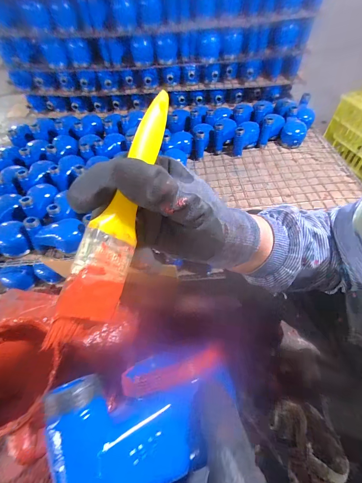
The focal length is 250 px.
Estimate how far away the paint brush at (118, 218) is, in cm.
16.0
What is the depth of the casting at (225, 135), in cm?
92.7
